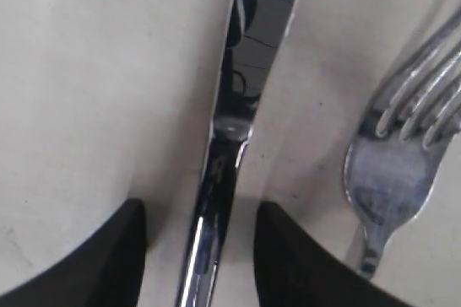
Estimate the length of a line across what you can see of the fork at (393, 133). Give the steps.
Actual span ≈ 2.4 cm
Edge pixels: (362, 119), (442, 156)
Span in the image = √((442 − 362)² + (156 − 119)²) = 88 px
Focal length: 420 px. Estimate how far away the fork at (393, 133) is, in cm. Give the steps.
Distance from the camera = focal length × actual span / span in the image = 420 × 2.4 / 88 = 11.5 cm
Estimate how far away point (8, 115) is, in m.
0.11
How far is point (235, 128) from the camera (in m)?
0.11
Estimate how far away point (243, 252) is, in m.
0.12
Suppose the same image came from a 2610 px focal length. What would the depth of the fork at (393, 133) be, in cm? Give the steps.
Distance from the camera = focal length × actual span / span in the image = 2610 × 2.4 / 88 = 71.2 cm
